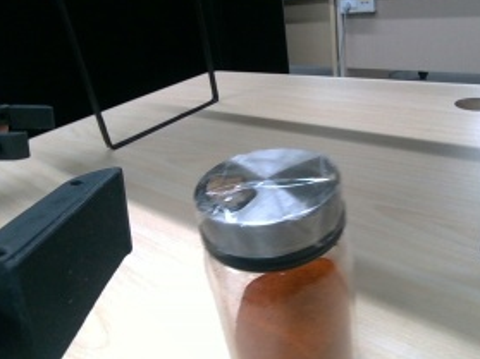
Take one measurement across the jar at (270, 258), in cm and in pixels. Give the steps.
Actual size ≈ 5.3 cm
Edge pixels: (207, 265), (344, 250)
Size in the image = √((344 - 207)² + (265 - 250)²) = 138 px
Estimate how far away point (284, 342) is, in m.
0.147
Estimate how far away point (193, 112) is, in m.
0.583
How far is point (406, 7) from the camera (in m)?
1.685
